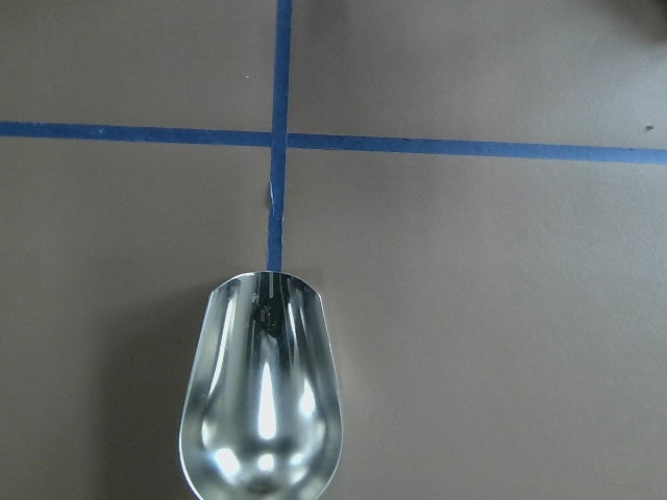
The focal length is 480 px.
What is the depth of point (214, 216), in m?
0.325
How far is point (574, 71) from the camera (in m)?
0.336
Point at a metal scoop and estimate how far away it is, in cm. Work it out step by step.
Position in the image: (263, 422)
Opposite edges: (189, 385), (337, 385)
Apparent size = 337 - 189 = 148 px
Physical size ≈ 9.2 cm
Distance = focal length · physical size / apparent size = 480 · 9.2 / 148 = 29.8 cm
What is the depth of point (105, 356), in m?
0.323
